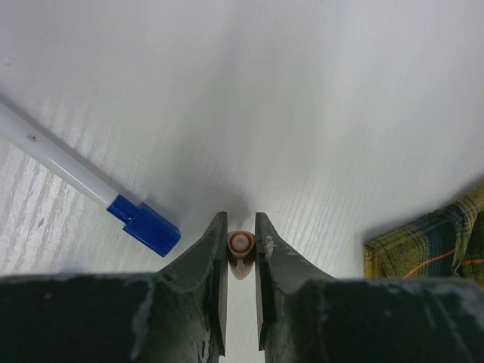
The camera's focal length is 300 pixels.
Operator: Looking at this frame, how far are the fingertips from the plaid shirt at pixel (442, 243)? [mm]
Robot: 130 mm away.
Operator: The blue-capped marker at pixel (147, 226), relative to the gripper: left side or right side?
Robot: It's left for the blue-capped marker at pixel (147, 226).
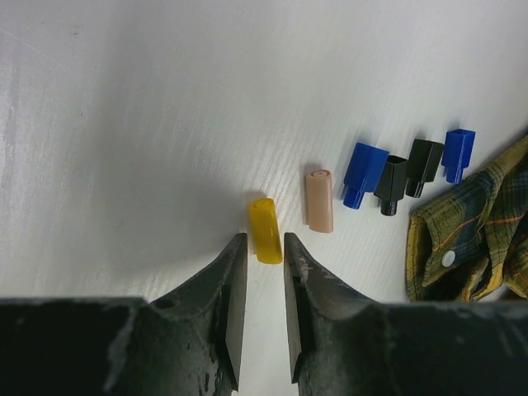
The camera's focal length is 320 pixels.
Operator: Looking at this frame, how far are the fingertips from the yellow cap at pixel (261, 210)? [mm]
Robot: 15 mm away.
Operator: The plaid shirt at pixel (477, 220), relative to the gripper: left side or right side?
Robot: It's right for the plaid shirt.
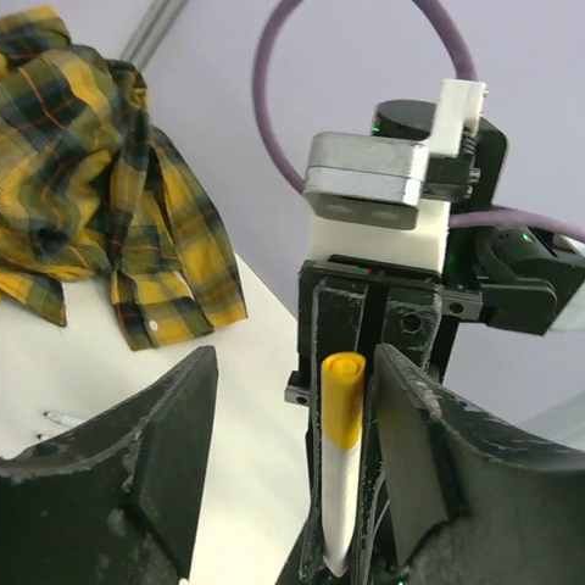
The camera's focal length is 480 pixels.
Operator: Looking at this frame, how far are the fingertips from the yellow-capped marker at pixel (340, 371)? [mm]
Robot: 23 mm away.
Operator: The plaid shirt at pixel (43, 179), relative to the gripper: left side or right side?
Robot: It's left for the plaid shirt.
